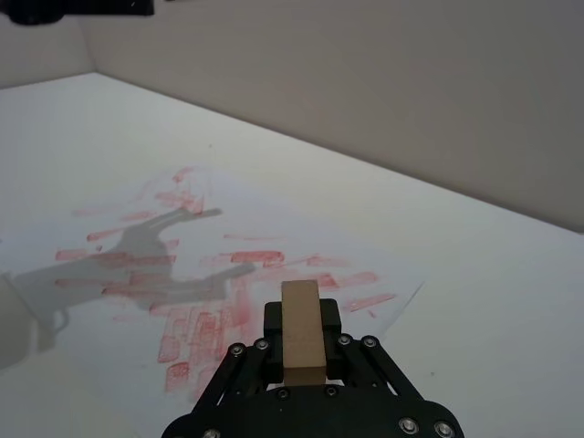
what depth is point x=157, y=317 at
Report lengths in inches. 9.6 in
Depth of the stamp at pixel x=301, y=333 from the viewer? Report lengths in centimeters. 14.8 cm
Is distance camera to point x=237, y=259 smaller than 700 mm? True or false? True
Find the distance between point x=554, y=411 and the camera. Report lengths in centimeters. 20.4 cm
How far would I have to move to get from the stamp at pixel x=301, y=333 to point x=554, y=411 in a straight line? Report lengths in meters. 0.169 m
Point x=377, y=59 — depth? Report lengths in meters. 0.376 m
